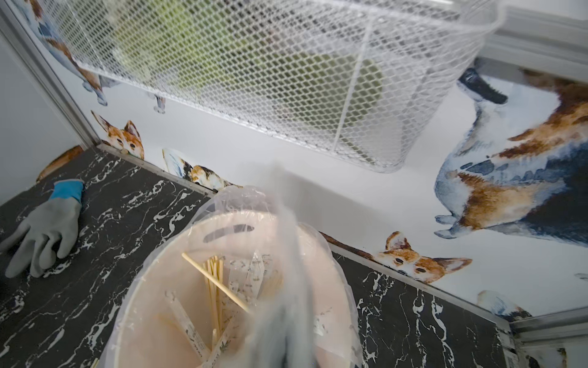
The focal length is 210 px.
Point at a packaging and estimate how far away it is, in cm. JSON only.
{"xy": [268, 267], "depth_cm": 26.1}
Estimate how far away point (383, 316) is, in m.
0.413
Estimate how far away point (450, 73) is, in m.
0.124
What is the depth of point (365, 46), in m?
0.130
